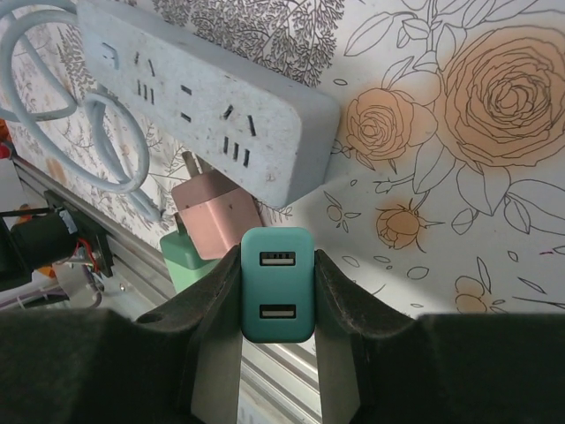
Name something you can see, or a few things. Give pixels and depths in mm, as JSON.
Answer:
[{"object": "teal plug", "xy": [278, 300], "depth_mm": 118}, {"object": "power strip", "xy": [212, 115], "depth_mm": 145}]

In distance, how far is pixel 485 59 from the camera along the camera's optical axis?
0.097 metres

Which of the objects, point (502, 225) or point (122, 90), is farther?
point (122, 90)

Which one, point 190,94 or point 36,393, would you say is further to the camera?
point 190,94

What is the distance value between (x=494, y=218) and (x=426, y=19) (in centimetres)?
6.5

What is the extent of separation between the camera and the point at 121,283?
0.424 m

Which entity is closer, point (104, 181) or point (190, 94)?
point (190, 94)

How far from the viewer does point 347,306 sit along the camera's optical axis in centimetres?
8.4

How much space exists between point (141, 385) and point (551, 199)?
0.112m

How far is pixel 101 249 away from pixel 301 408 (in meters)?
0.298

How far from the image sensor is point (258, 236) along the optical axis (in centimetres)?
12.2

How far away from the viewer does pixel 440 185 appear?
0.388 feet

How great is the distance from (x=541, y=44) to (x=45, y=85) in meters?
0.436

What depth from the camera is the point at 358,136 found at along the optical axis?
0.437 feet

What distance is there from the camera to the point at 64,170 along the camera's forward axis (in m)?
0.431

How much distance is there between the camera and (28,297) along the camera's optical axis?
0.664 metres

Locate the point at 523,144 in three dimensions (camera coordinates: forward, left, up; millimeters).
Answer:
(98, -68, 19)

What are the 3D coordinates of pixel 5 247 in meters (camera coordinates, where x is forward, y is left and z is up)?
(0.396, 0.320, -0.043)
